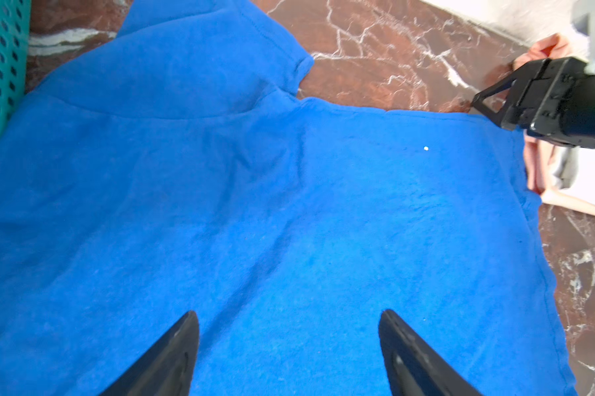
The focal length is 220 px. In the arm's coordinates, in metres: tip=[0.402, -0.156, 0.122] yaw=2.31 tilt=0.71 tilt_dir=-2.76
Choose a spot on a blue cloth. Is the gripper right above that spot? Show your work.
Blue cloth: pixel (173, 190)
Going straight down, the gripper lands at: (252, 284)
Error right in the picture ≈ -0.067 m
Error up in the picture ≈ 0.073 m
Picture right, in the arm's axes = (cos(yaw), sin(yaw)) = (cos(2.31), sin(2.31)) = (-0.674, 0.739)
Picture up, in the arm's axes = (-sin(yaw), cos(yaw)) = (-0.739, -0.674)
Move = error right × picture right + error up × picture up = -0.067 × (-0.674, 0.739) + 0.073 × (-0.739, -0.674) = (-0.009, -0.099) m
New position = tip + move = (0.402, -0.156) + (-0.009, -0.099) = (0.393, -0.255) m
Distance to move = √((-0.009)² + (-0.099)²) = 0.099 m
Lined up (within 0.02 m)? 0.099 ≥ 0.02, so no
